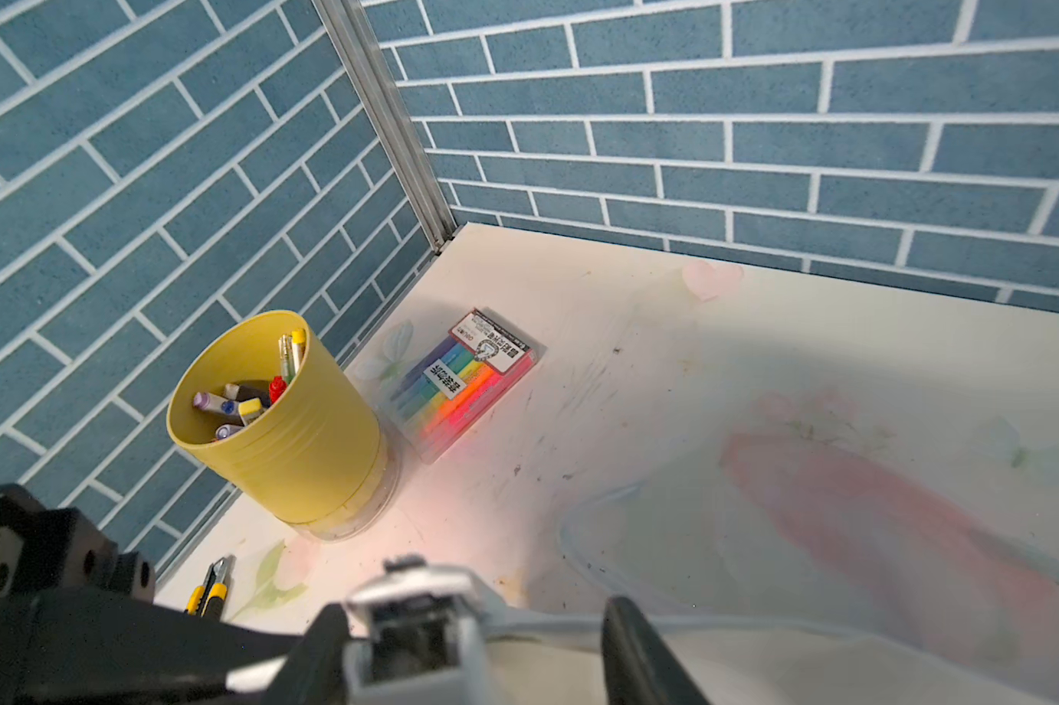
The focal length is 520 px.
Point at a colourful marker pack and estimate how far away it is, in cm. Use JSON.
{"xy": [443, 393], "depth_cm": 50.5}
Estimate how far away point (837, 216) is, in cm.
42.2
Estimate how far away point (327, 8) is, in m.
0.538
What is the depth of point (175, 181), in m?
0.474
